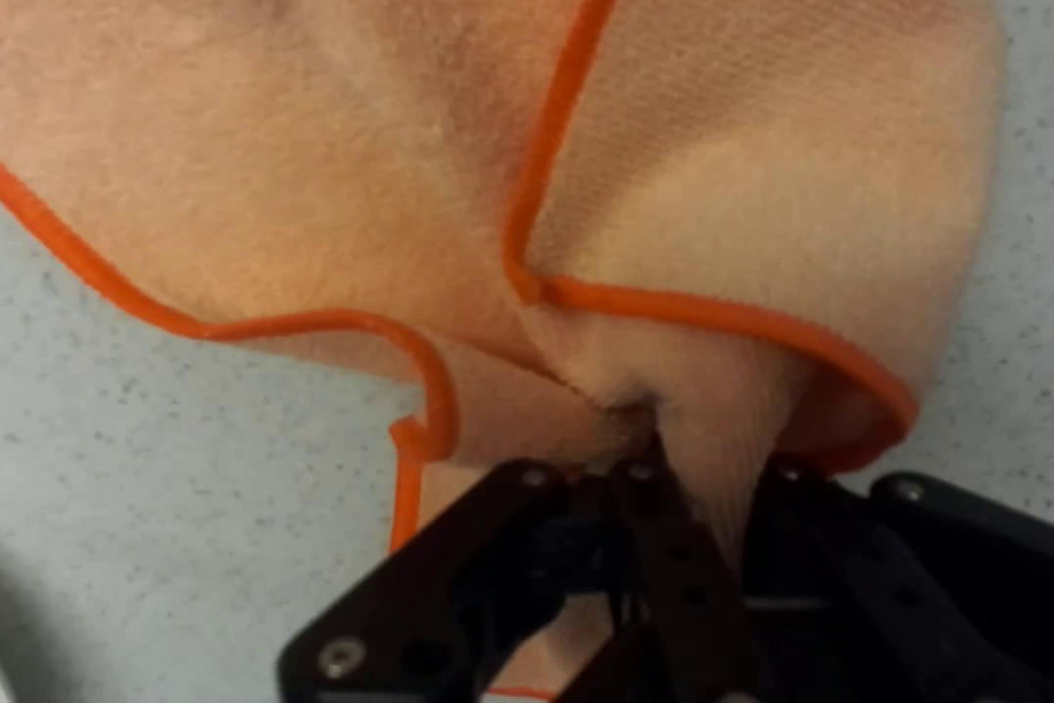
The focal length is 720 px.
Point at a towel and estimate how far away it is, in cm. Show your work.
Pixel: (313, 214)
Opposite edges: (85, 281), (961, 281)
Size in pixels = 961 - 85 = 876 px
Physical size ~ 17.9 cm
Distance from the camera = focal length * physical size / size in pixels = 720 * 17.9 / 876 = 14.7 cm
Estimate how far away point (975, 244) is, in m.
0.148
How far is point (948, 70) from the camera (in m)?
0.131
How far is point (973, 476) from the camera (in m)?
0.182
